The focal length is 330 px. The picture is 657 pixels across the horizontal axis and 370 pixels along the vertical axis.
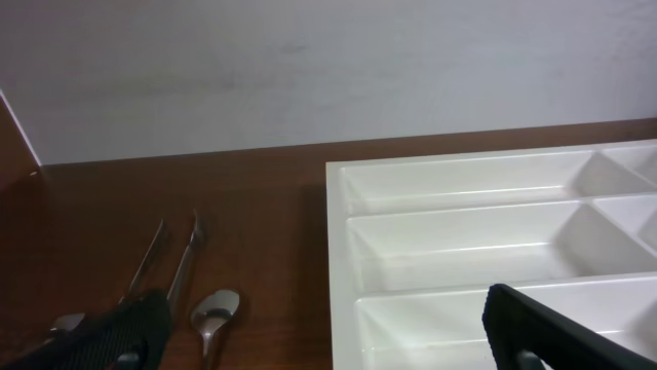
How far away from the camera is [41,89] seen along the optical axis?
1.879 feet

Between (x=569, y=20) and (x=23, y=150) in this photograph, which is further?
(x=23, y=150)

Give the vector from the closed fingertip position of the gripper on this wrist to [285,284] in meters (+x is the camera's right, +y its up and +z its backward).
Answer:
(-0.042, -0.063, -0.233)

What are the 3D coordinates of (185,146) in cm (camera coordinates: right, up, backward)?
(-27.3, 7.4, -62.6)

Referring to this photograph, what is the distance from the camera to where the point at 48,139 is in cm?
61.7

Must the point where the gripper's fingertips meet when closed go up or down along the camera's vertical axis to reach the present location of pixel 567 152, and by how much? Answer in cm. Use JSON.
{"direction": "up", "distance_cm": 7.6}

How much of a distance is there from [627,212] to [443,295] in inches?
9.71

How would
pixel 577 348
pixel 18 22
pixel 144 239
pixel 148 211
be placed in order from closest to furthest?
1. pixel 577 348
2. pixel 144 239
3. pixel 148 211
4. pixel 18 22

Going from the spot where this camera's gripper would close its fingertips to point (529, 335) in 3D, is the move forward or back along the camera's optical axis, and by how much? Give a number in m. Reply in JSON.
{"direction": "back", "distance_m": 0.020}

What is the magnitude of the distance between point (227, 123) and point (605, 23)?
0.65m

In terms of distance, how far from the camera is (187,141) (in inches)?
24.48

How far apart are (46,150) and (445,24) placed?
75.4 centimetres

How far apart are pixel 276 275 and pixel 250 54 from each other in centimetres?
38.0

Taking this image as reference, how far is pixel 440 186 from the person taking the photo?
0.43 meters

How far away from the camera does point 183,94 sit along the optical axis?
0.58 meters

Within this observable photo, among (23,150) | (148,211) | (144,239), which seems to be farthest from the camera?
(23,150)

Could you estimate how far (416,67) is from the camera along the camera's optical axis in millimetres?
561

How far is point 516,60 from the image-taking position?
55.6 centimetres

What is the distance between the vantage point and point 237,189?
0.50 metres

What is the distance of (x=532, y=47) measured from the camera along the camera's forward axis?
21.51 inches

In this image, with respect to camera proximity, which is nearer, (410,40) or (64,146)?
(410,40)

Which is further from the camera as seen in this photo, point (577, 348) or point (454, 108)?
point (454, 108)

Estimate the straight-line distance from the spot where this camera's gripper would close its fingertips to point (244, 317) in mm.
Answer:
231

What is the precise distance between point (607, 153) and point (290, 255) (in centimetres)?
41.1

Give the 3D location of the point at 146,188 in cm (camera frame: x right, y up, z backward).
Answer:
(-29.1, -0.4, -52.6)

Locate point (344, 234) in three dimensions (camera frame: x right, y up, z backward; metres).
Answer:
(0.013, -0.044, -0.302)

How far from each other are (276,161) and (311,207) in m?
0.16
